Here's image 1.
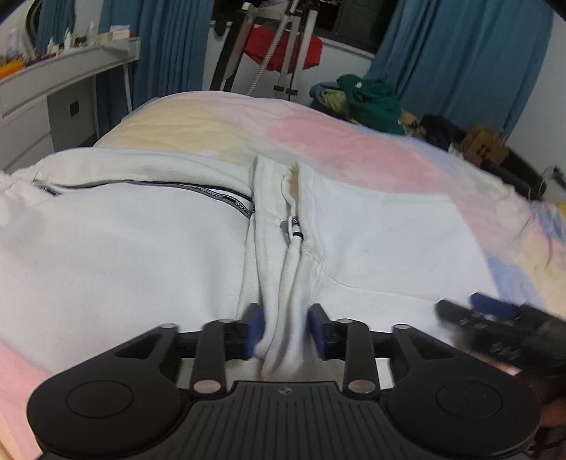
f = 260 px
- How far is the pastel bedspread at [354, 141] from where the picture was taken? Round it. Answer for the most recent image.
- 21 in
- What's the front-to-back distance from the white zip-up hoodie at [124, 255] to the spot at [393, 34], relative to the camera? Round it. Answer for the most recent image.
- 39 in
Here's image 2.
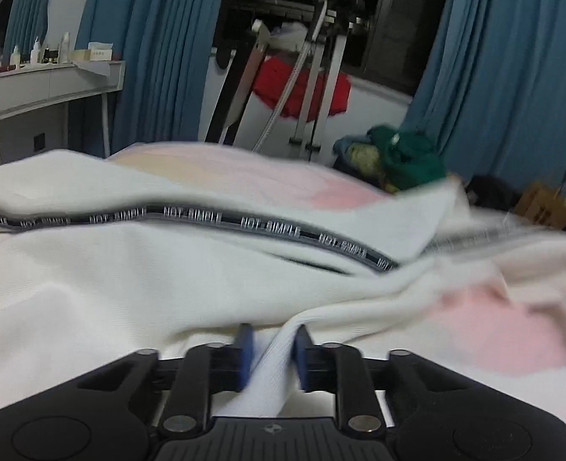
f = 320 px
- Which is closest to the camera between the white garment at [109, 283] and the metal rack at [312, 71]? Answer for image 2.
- the white garment
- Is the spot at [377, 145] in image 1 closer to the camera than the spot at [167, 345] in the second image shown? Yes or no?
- no
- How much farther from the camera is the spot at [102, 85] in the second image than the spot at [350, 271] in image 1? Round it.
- 41 in
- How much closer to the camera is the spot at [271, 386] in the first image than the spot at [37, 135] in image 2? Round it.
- 49 in
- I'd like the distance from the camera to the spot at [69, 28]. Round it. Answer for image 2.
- 49 in
